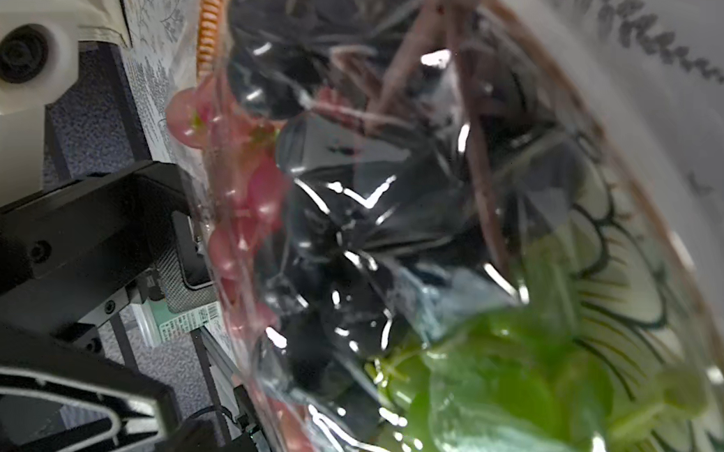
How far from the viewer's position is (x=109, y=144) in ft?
2.196

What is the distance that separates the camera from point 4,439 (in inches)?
6.25

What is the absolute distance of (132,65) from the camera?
549 mm

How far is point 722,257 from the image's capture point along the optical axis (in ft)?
0.234

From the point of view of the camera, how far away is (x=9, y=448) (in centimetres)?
15.7

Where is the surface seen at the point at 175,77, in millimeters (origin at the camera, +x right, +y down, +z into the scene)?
(-141, -109, 383)

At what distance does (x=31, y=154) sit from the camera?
19.5cm

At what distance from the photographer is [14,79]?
159 mm

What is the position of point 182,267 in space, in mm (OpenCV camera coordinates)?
(-77, 16, 227)

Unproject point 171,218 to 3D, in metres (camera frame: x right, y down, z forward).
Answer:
(-0.080, -0.004, 0.221)

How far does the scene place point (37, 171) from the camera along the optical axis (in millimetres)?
200

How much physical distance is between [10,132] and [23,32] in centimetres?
3.9

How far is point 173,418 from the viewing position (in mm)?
140
